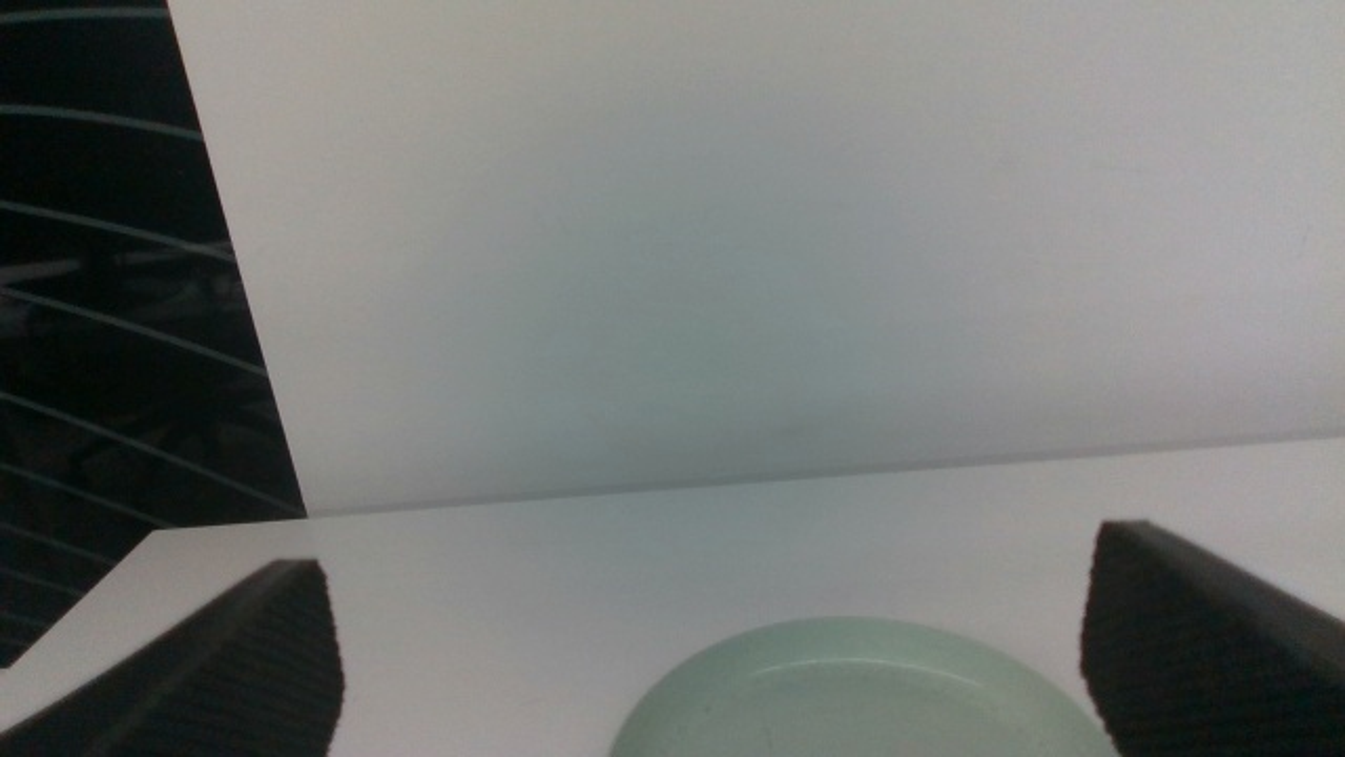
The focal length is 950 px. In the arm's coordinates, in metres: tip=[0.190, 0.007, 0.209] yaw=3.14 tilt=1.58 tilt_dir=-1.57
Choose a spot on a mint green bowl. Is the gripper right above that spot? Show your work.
Mint green bowl: pixel (837, 686)
Going straight down, the gripper lands: below the image
Error right in the image ~ 0.053 m
Error up in the image ~ 0.230 m
Image right, in the arm's axes = (cos(yaw), sin(yaw)) = (cos(3.14), sin(3.14)) = (-1.000, 0.002)
Image up, in the arm's axes = (-sin(yaw), cos(yaw)) = (-0.002, -1.000)
Move = error right * image right + error up * image up = 0.053 * (-1.000, 0.002) + 0.230 * (-0.002, -1.000) = (-0.053, -0.230) m
New position = tip + move = (0.190, 0.007) + (-0.053, -0.230) = (0.137, -0.223) m
Length of the move = sqrt((-0.053)**2 + (-0.230)**2) = 0.236 m
Lined up (within 0.02 m)? 0.236 >= 0.02, so no
